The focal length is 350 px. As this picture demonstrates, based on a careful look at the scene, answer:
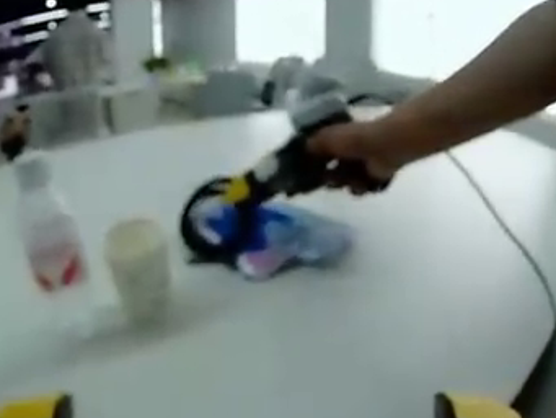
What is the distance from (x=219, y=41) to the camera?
4.744m

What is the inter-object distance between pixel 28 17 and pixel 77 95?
3.980 meters

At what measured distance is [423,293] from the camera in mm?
364

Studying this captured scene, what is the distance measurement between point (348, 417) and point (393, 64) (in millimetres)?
3011

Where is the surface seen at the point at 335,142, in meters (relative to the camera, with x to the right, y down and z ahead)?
(0.059, -0.068, 0.350)

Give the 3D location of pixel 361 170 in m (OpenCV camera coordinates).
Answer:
(0.090, -0.043, 0.370)

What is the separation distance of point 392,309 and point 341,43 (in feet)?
10.677

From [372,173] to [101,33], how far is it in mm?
2726

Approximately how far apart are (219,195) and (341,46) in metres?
3.112

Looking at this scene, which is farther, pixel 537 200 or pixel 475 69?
pixel 537 200

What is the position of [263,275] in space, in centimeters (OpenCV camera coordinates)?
(-1.6, 7.3, 37.9)

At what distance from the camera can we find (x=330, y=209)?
21.73 inches

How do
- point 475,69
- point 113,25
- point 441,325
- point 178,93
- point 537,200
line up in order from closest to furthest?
point 475,69
point 441,325
point 537,200
point 178,93
point 113,25

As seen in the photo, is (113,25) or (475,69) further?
(113,25)

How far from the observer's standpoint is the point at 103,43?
88.70 inches

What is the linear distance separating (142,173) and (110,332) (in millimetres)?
456

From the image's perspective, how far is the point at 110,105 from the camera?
2.780 meters

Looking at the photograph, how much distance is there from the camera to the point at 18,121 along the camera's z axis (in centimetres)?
183.3

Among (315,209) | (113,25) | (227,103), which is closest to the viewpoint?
(315,209)

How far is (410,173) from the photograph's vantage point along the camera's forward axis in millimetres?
743

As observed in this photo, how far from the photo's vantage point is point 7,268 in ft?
1.198

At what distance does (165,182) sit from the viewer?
63.8cm

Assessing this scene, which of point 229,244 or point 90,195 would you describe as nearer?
point 229,244
